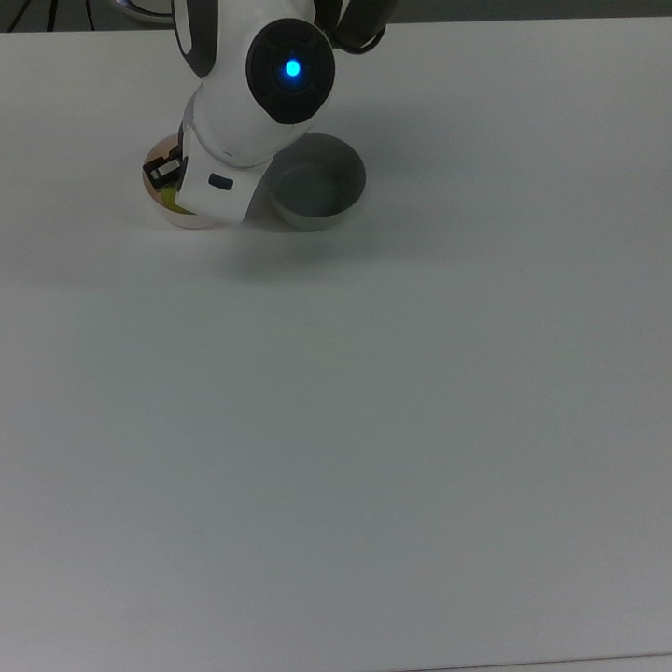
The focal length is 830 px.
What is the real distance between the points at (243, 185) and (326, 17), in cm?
15.7
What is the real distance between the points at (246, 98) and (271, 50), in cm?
3.7
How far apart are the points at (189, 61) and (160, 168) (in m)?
0.178
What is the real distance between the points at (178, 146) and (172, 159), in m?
0.031
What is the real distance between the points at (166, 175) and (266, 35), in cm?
27.5
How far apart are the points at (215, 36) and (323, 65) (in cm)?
8.8
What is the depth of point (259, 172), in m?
0.736
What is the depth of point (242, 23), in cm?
60.1
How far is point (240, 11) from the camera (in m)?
0.605
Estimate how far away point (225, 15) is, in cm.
61.5
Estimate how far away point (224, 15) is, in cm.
61.5
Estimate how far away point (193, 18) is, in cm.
62.9
